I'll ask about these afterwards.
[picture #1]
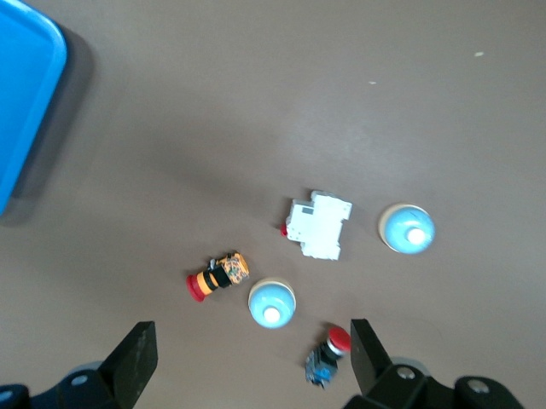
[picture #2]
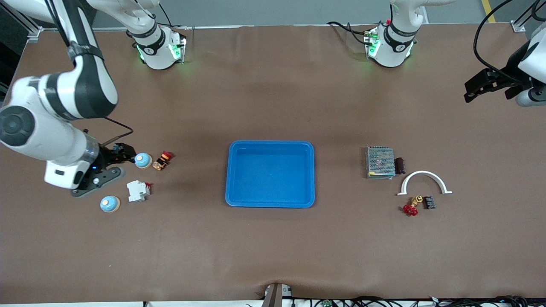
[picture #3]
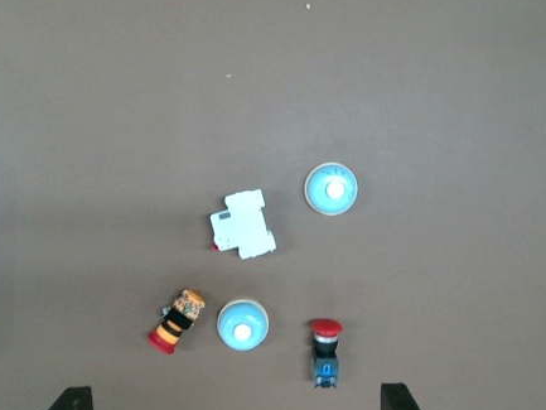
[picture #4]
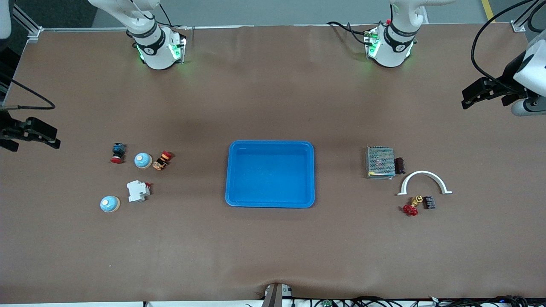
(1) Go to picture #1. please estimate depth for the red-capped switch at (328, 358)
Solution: 44.4 centimeters.
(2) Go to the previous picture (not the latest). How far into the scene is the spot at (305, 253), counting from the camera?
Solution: 61.6 centimeters.
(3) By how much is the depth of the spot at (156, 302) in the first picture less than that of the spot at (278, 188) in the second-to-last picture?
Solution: 15.4 centimeters.
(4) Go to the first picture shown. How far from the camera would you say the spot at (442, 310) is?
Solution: 45.7 centimeters.
